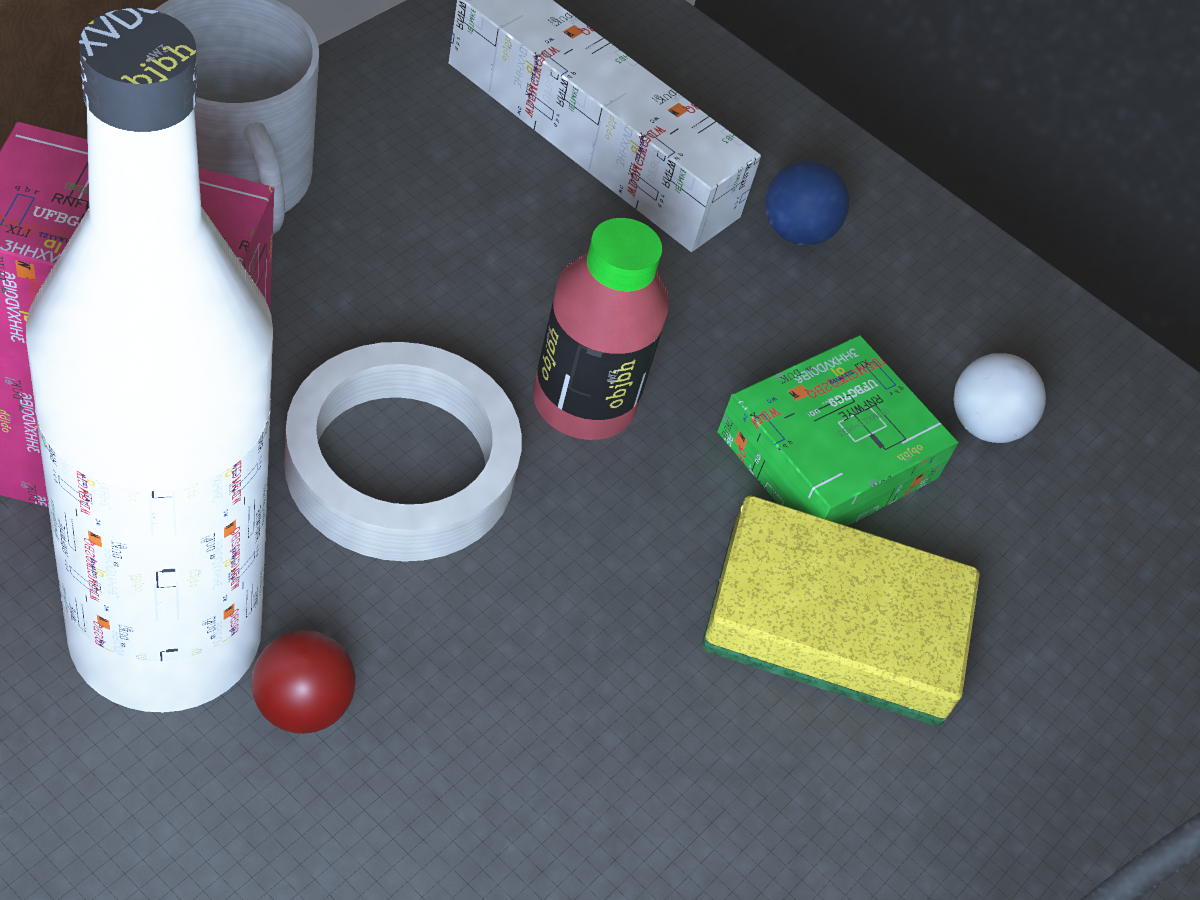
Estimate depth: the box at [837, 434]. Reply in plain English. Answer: It's roughly 30.5 inches from the lens.
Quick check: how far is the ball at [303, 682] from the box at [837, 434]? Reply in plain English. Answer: 10.7 inches
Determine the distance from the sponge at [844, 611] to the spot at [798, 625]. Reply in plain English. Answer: Close to 0.9 inches.
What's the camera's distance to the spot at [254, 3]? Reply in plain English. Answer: The depth is 32.1 inches.
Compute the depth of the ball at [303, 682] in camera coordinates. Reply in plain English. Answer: About 25.4 inches from the camera.
